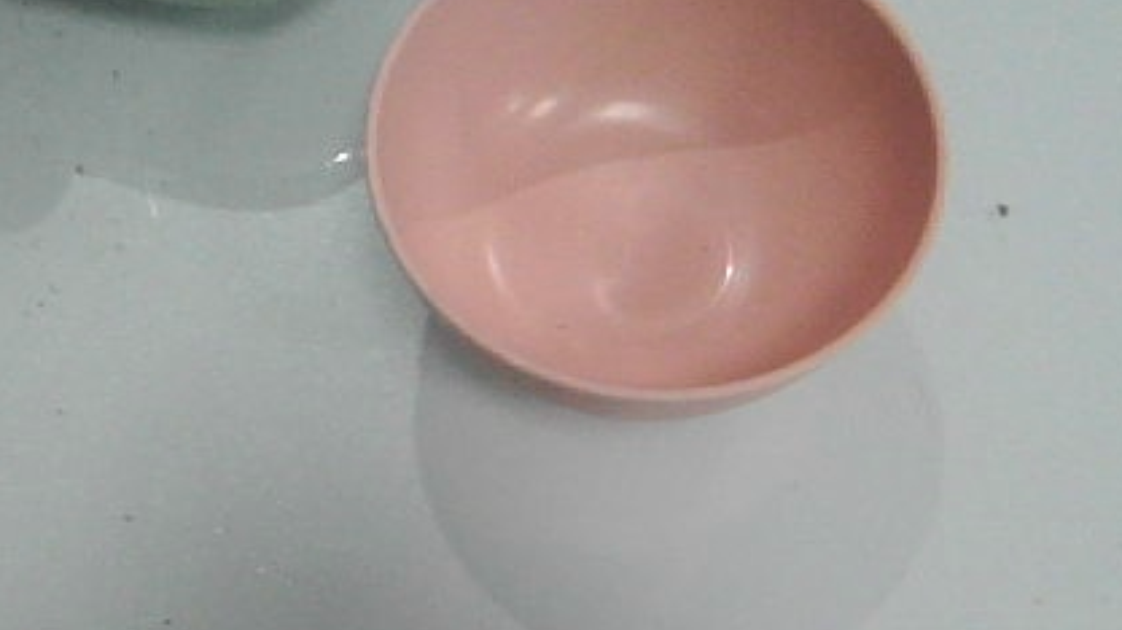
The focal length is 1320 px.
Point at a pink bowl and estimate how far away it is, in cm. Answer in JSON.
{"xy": [655, 133], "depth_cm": 36.4}
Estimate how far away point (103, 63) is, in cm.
39.3
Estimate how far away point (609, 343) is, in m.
0.348
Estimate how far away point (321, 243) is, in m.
0.370
